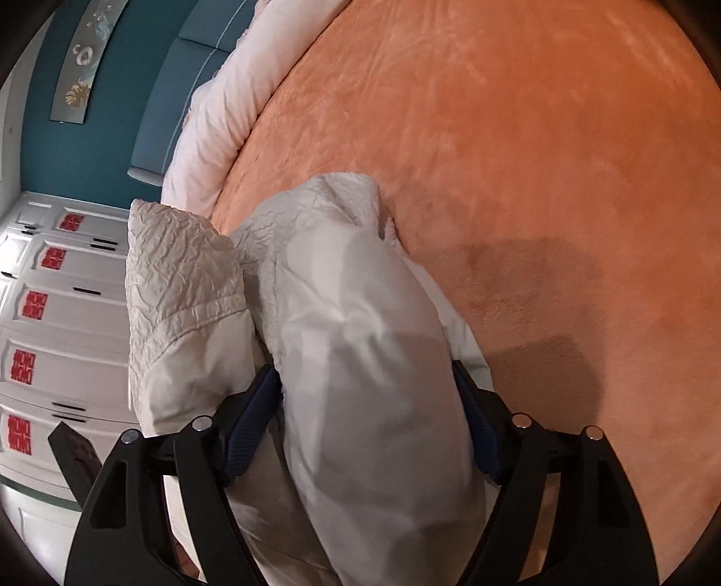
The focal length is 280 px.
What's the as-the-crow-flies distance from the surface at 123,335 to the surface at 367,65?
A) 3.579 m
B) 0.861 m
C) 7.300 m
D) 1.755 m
D
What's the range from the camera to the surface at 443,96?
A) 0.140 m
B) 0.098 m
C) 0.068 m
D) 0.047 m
A
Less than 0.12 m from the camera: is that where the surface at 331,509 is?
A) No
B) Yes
B
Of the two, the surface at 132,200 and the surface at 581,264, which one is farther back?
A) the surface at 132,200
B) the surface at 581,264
A
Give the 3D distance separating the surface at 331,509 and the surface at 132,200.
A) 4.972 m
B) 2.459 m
B
